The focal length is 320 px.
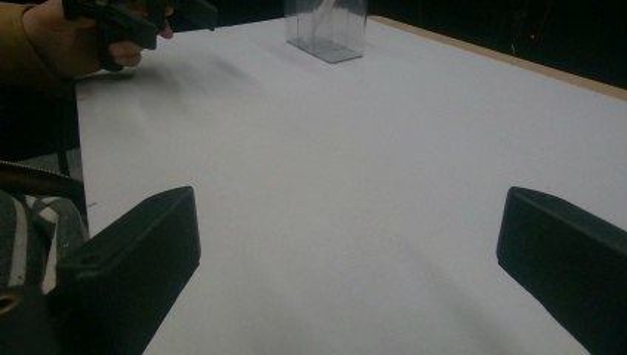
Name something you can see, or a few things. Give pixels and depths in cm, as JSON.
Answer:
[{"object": "box", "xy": [326, 28], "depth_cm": 42.6}]

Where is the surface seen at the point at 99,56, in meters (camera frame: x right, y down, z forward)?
(-0.248, -0.140, 0.371)

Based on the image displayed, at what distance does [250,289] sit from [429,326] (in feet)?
0.30

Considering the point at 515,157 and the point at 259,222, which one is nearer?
the point at 259,222

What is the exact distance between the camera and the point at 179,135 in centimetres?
28.9

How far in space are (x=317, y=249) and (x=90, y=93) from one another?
331 mm

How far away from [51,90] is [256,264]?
1.234ft

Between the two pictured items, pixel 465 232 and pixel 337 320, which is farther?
pixel 465 232

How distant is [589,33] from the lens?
4.958 ft

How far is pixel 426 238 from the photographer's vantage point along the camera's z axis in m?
0.20

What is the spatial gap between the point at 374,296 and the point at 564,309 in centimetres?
10.1

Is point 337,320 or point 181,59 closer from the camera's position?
point 337,320

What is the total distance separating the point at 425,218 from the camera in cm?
20.9

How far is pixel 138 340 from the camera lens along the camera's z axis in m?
0.07

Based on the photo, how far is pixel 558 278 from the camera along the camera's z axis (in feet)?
0.24

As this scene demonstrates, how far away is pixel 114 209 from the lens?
0.702 feet

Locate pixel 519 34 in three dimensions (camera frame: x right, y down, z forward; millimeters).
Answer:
(1171, -807, 1806)

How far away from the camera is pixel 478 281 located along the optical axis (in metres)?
0.17
